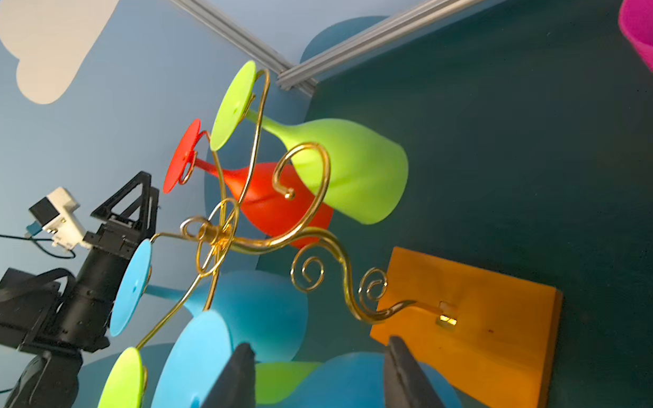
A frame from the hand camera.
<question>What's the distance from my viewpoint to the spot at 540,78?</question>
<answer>46.4 centimeters.</answer>
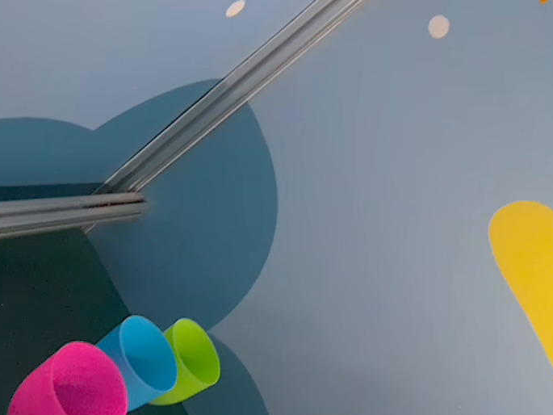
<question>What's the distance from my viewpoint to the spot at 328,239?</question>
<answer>80.3 centimeters.</answer>
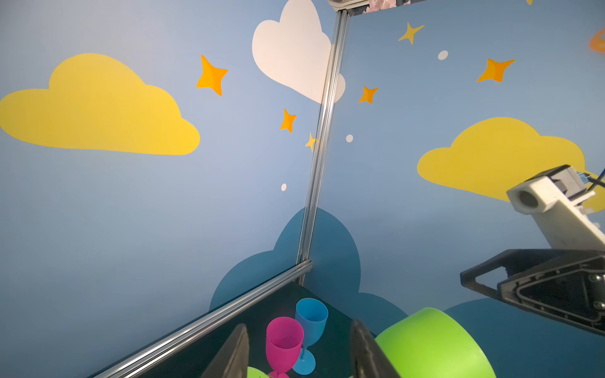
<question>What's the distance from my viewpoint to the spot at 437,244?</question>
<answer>62.2 centimeters.</answer>
